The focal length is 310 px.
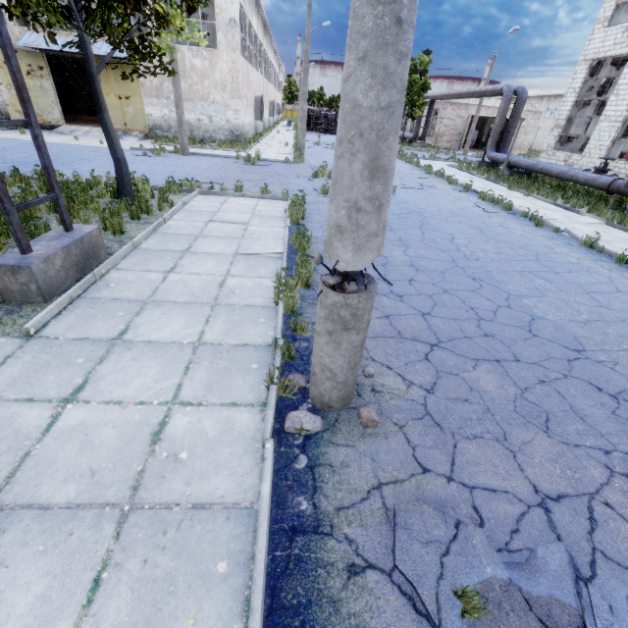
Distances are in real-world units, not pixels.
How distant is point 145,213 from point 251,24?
26252mm

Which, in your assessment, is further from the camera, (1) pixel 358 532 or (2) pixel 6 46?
(2) pixel 6 46

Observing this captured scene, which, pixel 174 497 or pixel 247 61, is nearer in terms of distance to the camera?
pixel 174 497

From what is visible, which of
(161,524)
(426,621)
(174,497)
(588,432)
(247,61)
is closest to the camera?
(426,621)

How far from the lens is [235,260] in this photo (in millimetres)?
6332

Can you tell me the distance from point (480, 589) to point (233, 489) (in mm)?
1898

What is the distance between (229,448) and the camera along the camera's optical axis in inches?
113

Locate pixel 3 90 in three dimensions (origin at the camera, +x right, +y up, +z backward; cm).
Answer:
(-1850, 1330, -1870)

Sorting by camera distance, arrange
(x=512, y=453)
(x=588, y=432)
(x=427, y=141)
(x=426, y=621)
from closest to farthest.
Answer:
(x=426, y=621), (x=512, y=453), (x=588, y=432), (x=427, y=141)

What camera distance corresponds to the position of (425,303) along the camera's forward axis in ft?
18.0

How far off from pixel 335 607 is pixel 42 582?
1.87 m

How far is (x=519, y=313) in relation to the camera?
5.49 metres

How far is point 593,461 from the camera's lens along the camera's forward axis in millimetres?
3092

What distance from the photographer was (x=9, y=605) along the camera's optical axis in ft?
6.21

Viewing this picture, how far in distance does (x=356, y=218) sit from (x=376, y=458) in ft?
7.07

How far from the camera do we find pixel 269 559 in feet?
7.21

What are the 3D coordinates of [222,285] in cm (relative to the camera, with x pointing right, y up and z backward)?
(-159, 50, -544)

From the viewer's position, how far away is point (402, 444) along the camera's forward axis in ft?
10.1

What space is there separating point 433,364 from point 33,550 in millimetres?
4110

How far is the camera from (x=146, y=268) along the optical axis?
572 centimetres

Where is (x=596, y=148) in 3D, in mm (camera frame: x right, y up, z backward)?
(17393, 10194, -19359)

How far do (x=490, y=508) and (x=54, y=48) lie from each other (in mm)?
28470

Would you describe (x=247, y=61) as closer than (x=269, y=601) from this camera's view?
No
